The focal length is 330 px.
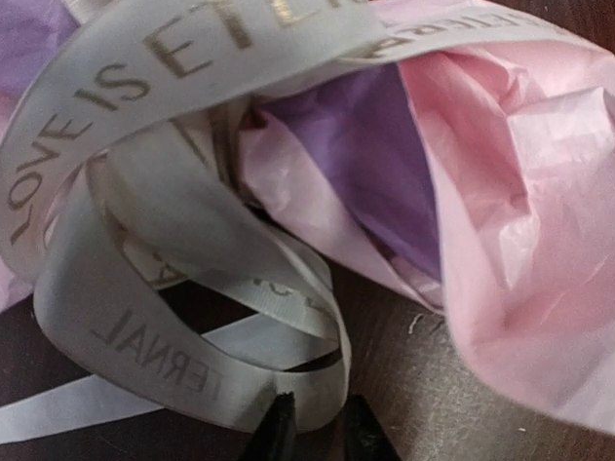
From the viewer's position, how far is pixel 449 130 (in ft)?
0.23

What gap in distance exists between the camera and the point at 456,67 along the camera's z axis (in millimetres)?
68

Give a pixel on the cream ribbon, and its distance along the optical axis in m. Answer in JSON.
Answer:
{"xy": [142, 249], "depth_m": 0.065}

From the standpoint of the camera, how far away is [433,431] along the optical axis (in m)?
0.10

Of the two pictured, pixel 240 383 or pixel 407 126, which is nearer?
pixel 407 126

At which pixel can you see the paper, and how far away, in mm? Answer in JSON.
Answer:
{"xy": [522, 220], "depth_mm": 58}

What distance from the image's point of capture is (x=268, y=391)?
105mm

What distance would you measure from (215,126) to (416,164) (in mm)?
41

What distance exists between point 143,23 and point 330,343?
0.353ft

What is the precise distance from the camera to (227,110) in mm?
64

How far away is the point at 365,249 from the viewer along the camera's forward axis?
66mm

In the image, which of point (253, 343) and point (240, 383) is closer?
point (240, 383)

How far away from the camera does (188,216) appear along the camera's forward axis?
61 mm

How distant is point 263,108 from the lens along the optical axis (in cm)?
6.8

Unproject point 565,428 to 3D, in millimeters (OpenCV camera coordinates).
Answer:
(110, 83, 91)

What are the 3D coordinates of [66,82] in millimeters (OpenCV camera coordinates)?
(-38, -24, 39)

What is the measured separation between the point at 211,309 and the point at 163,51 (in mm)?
101

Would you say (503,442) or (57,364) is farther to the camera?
(57,364)

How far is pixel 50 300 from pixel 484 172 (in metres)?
0.10
